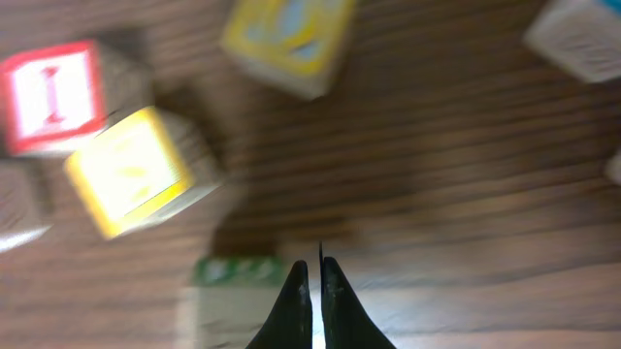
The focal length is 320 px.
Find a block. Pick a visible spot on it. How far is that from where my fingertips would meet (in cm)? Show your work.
Where the fingertips would meet: at (306, 288), depth ≈ 9.5 cm
Block: at (76, 86), depth ≈ 10.0 cm
Ahead = object depth − fingertip depth = 10.0 − 9.5 = 0.5 cm
Right of the fingertips ≈ -7.4 cm
Down from the fingertips ≈ -6.3 cm
Distance = √(ahead² + right² + down²) = √(0.5² + (-7.4)² + (-6.3)²) = 9.7 cm
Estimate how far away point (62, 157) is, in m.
0.133
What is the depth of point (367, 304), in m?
0.122
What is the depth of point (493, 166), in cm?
11.8
